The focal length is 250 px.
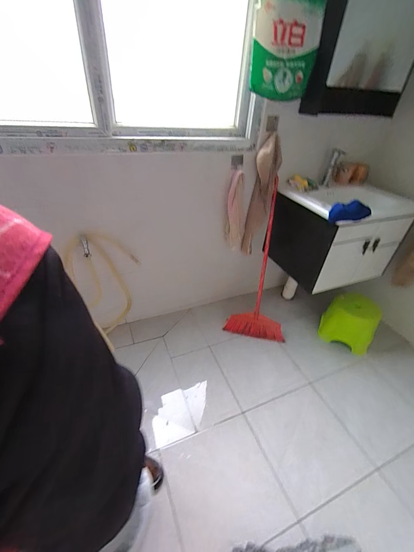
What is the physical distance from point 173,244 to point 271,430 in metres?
1.14

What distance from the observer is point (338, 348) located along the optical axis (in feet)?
4.79

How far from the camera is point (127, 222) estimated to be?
1481 mm

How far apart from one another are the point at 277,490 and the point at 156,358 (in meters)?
0.76

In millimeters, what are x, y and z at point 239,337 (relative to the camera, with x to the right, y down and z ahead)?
(188, 355, 1476)

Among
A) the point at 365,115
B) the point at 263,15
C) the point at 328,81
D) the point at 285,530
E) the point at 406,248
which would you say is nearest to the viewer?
the point at 285,530

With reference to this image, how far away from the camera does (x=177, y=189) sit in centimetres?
131.8

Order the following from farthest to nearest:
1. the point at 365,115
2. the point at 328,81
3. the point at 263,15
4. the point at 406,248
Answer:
the point at 406,248
the point at 365,115
the point at 328,81
the point at 263,15

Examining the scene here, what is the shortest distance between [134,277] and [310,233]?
1140 millimetres

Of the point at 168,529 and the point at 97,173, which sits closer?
the point at 168,529

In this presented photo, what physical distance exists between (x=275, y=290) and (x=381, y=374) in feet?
2.55

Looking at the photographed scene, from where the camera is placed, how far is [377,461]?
1004 mm

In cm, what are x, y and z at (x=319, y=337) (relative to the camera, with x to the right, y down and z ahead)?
(67.9, 36.9, 153.2)

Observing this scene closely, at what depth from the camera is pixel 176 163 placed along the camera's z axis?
46.03 inches

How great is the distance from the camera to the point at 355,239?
1.18 metres

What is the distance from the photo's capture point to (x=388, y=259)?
4.454 ft

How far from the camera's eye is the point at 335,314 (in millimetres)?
1535

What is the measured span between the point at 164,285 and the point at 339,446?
125.7 cm

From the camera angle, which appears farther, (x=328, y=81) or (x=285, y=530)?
(x=328, y=81)

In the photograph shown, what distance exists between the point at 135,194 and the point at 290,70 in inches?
33.90

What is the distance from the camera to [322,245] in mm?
1513

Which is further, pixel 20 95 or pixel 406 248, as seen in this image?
pixel 406 248

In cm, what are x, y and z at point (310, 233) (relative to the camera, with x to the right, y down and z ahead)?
(61.5, -25.1, 150.9)
